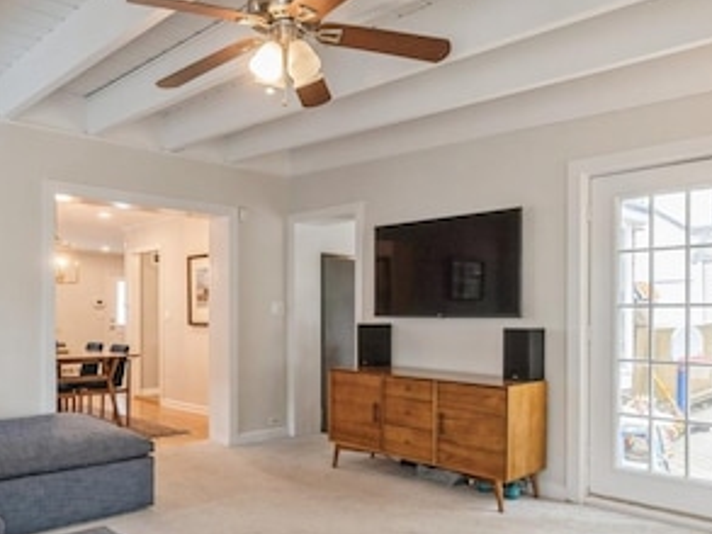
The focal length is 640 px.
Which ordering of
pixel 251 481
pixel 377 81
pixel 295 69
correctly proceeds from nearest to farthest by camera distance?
pixel 295 69
pixel 377 81
pixel 251 481

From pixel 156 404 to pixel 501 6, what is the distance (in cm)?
685

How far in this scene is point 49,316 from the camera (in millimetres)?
4392

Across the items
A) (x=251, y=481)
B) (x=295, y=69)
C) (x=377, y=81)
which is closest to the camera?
(x=295, y=69)

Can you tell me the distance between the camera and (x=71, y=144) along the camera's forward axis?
4653mm

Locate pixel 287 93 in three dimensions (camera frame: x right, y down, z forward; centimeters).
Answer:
(-31, -73, 277)

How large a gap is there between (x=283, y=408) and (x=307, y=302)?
1.06 metres

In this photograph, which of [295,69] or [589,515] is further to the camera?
[589,515]

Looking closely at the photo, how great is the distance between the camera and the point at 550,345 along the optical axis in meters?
4.30

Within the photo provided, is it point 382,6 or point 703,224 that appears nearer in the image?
point 382,6

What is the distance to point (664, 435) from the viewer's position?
12.7 feet

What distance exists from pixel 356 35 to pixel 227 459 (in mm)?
3574

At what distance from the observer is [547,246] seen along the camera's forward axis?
4.35 metres

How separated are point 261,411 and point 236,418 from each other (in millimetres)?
296

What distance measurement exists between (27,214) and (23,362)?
105 centimetres

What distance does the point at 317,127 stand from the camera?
486cm

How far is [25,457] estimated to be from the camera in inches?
126

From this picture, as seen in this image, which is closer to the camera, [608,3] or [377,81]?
[608,3]

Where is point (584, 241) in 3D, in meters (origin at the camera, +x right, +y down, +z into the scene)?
(1.42, -0.14, 4.18)

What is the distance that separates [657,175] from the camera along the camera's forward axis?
395 centimetres

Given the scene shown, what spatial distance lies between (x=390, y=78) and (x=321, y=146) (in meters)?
2.21

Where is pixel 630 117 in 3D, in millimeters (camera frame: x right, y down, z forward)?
(1615, -871, 4047)

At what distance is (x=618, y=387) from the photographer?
406 cm
